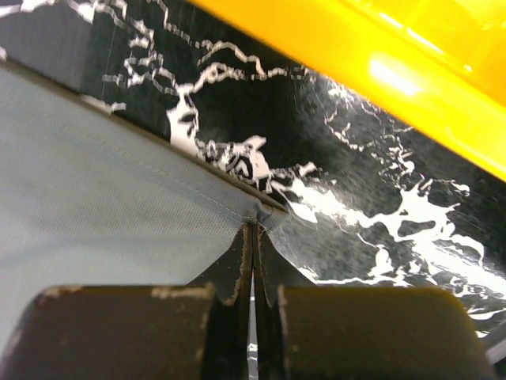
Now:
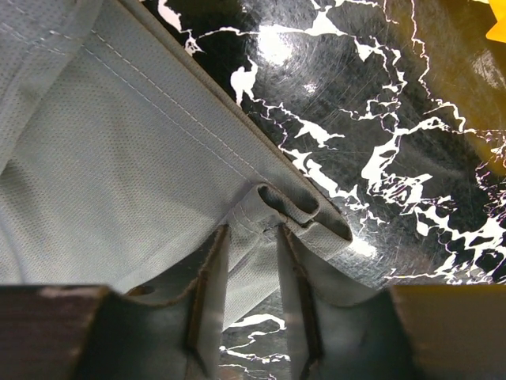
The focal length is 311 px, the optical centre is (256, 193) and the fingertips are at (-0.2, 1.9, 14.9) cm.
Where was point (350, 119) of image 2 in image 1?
[120, 85]
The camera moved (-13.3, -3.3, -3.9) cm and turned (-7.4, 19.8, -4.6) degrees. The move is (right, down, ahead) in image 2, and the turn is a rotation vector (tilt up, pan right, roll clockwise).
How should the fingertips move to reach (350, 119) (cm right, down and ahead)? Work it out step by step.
Same point in image 1: (120, 85)
Lens distortion: small
Corrected for the turn = (120, 85) rotated by (7.4, -19.8, 4.6) degrees = (-40, -19)
Parallax in x = -40 - 350 = -390 px
Pixels from centre = -40 - 256 = -296 px
Depth = (focal length * move right - pixels from centre * move ahead) / parallax = (311 * (-13.3) - (-296) * (-3.9)) / (-390) = (-4136.3 - 1154.4) / (-390) = -5290.7 / (-390) = 13.6 cm
Right of the camera = (x - centre x) * depth / focal length = (350 - 256) * 13.6 / 311 = 4.1 cm
Down from the camera = (y - centre y) * depth / focal length = (119 - 193) * 13.6 / 311 = -3.2 cm
Offset = (right, down, depth) - fingertips = (4.1, -3.2, 13.6) - (-0.2, 1.9, 14.9) = (4.3, -5.1, -1.3) cm
If I closed now, would that point be between the fingertips? no
